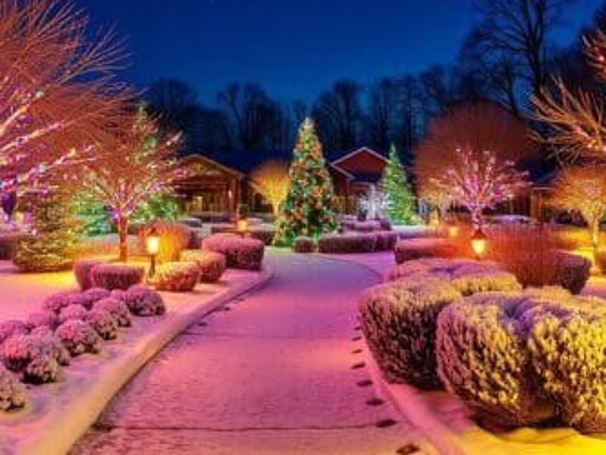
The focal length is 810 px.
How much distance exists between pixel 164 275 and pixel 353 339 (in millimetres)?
5689

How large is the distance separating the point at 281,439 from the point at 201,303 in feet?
27.2

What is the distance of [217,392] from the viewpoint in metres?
8.52

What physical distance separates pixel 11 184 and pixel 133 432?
26.5 ft

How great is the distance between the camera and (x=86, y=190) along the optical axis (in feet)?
69.1

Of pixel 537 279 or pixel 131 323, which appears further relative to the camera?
pixel 537 279

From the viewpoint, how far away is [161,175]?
95.3 feet

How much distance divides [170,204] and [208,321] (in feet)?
87.3

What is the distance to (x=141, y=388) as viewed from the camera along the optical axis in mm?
8652

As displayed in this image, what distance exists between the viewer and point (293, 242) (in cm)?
3447

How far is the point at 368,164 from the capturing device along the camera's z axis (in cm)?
6073

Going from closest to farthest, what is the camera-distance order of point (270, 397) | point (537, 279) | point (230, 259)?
point (270, 397) < point (537, 279) < point (230, 259)

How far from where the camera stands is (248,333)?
12.3 metres

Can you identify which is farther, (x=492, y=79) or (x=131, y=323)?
(x=492, y=79)

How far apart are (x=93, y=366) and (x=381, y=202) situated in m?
43.7

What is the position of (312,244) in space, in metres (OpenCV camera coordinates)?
(0.32, 0.68, 32.55)

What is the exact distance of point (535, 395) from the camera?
6.32 meters

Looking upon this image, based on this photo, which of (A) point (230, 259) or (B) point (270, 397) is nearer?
(B) point (270, 397)

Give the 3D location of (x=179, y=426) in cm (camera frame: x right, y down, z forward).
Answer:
(-111, 177, 719)

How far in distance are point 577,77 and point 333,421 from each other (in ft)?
105

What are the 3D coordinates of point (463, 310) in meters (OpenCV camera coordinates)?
(1.33, 0.69, 6.88)

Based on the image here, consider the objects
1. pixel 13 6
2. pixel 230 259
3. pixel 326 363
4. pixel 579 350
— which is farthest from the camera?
pixel 230 259

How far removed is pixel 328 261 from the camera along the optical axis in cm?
2833
